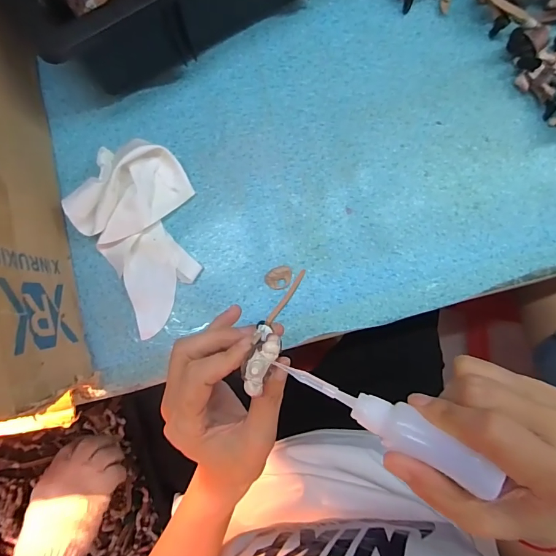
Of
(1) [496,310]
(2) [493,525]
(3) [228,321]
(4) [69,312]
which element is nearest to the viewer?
(2) [493,525]

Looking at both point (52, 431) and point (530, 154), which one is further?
point (52, 431)

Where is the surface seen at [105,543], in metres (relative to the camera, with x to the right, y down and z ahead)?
(-0.242, 0.373, 0.540)

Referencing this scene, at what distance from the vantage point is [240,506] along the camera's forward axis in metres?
0.400

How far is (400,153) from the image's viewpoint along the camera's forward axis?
361 millimetres

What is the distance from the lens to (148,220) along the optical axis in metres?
0.335

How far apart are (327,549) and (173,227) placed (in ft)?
0.944

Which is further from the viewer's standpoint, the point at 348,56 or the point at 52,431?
the point at 52,431

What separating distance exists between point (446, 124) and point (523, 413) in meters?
0.287

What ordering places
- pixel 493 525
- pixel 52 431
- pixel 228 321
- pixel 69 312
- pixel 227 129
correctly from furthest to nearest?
pixel 52 431 → pixel 227 129 → pixel 69 312 → pixel 228 321 → pixel 493 525

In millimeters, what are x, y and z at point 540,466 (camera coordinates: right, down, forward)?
(104, 74, 152)

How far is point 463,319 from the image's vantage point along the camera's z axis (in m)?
1.033

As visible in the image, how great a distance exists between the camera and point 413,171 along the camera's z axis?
36.1cm

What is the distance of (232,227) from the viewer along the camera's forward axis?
352 mm

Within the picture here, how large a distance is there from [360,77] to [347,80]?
13 millimetres

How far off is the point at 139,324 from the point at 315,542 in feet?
0.749

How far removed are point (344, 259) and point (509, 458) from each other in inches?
8.82

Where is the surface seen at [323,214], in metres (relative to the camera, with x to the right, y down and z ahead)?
(0.042, -0.059, 0.356)

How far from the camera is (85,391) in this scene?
1.134 ft

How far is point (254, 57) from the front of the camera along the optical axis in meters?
0.362

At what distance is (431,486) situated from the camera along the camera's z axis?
0.547 ft

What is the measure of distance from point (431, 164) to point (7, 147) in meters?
0.352

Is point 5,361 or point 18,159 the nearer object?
point 5,361
